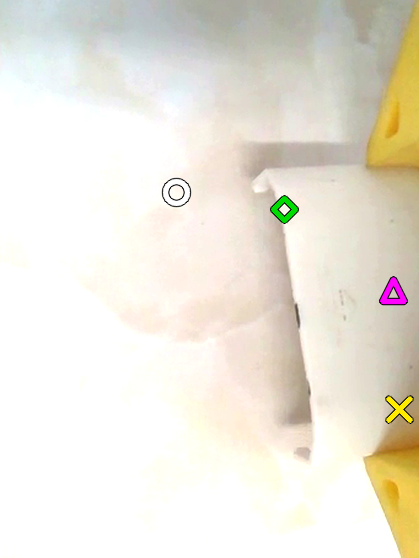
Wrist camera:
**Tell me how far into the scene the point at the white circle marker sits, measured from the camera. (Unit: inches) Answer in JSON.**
{"estimate_in": 3.9}

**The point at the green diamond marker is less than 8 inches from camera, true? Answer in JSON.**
{"estimate": true}

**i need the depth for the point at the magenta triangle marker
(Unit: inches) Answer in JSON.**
{"estimate_in": 3.4}

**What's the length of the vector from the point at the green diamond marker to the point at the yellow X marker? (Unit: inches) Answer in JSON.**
{"estimate_in": 1.6}

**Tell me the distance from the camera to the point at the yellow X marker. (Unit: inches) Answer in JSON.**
{"estimate_in": 3.3}

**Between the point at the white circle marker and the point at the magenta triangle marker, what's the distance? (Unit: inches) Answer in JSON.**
{"estimate_in": 1.8}

